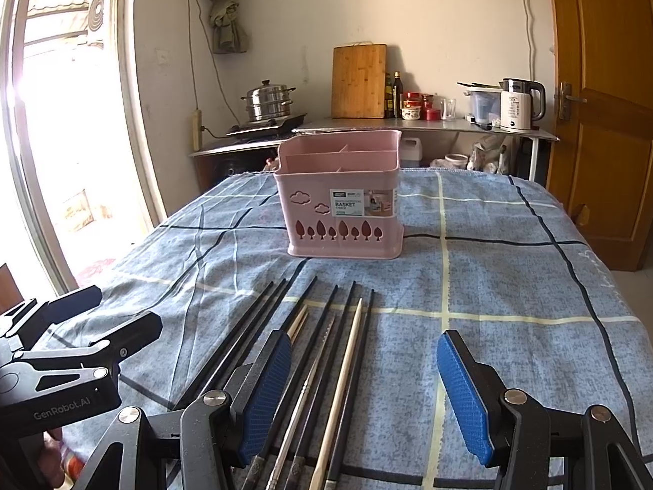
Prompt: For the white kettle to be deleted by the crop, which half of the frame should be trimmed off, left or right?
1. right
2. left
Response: 1

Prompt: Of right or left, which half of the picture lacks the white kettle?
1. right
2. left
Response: 2

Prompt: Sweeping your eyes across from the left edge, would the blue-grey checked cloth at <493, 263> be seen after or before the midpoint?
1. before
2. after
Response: 2

